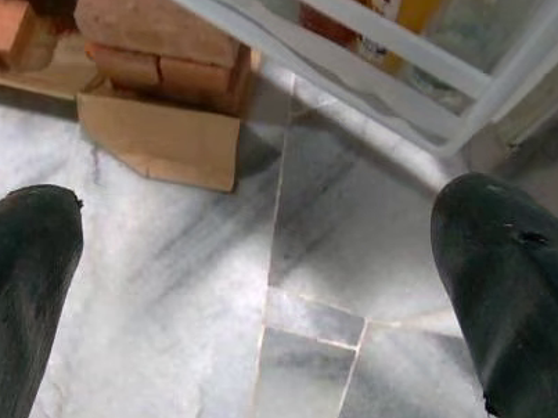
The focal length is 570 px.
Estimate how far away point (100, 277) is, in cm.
77.6
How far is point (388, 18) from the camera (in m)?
0.417
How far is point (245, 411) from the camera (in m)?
0.701
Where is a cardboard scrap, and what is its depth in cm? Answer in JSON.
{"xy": [164, 134], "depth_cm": 79.0}
